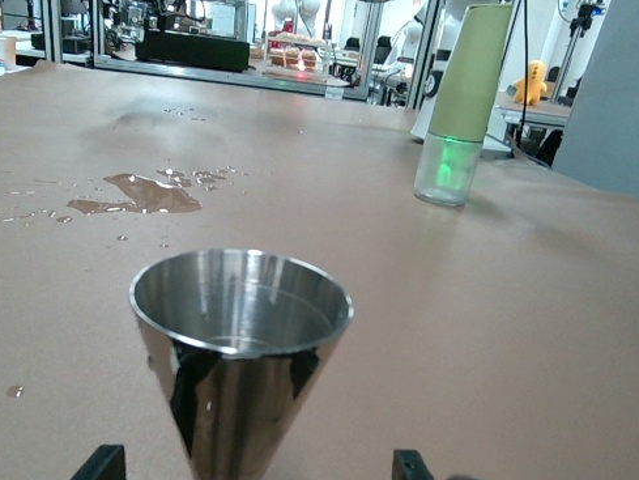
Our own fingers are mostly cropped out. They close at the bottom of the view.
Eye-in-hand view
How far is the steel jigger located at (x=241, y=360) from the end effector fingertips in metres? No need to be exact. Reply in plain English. The fingertips are 0.09 m from the steel jigger located at (x=241, y=360).
